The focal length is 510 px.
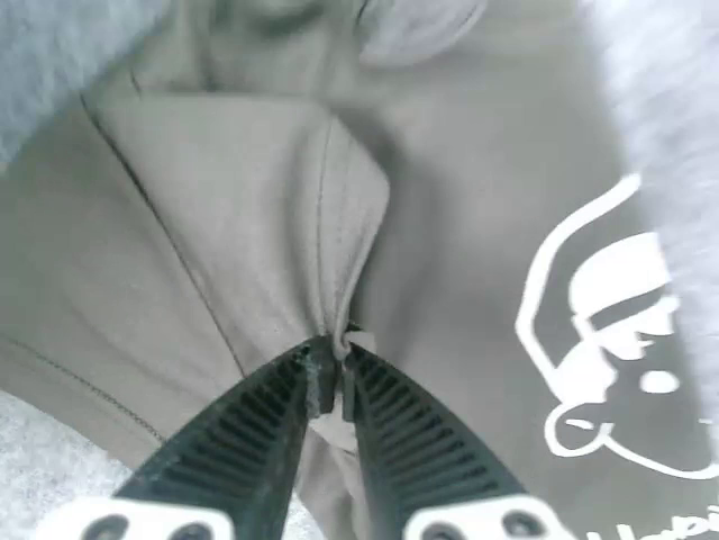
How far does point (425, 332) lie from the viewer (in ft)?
0.587

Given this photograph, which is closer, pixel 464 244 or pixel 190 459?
pixel 190 459

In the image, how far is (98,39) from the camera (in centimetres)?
14.7

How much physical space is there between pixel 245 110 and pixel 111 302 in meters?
0.077

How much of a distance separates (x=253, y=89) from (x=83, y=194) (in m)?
0.061

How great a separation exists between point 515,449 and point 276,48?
165mm

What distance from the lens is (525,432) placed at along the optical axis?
195 mm

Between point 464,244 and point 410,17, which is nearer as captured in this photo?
point 410,17

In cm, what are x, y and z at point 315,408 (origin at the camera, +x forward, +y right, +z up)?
(11.7, -1.3, -3.2)

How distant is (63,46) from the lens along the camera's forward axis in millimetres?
147

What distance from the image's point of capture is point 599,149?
0.542 ft

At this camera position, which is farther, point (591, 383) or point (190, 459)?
point (591, 383)

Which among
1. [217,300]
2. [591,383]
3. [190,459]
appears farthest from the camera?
[591,383]

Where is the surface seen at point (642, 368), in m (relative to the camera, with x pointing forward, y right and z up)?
(0.196, 0.105, -0.038)

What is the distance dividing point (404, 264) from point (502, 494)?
9.7 centimetres

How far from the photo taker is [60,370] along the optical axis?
0.177 meters

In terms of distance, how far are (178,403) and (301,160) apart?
9.9cm

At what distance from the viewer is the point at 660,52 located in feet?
0.506

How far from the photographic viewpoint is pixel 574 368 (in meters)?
0.194

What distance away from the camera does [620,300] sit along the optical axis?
0.186 meters

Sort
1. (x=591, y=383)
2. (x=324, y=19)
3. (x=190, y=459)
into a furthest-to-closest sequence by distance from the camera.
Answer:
(x=591, y=383) > (x=324, y=19) > (x=190, y=459)

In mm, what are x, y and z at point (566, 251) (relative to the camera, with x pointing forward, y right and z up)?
(174, 67, 7)

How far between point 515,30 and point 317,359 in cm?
11.1
